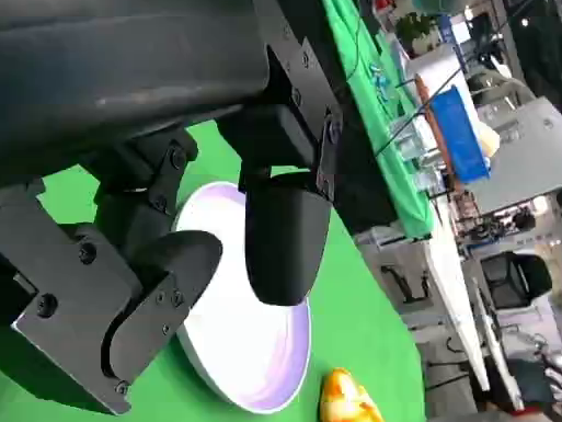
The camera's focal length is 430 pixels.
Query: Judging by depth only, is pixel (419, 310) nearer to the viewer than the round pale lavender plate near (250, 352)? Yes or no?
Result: no
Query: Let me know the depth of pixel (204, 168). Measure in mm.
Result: 415mm
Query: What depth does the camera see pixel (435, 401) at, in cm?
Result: 334.7cm
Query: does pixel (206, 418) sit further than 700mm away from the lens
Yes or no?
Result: no
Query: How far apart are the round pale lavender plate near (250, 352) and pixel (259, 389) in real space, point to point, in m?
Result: 0.031m
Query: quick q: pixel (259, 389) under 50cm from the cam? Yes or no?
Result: yes
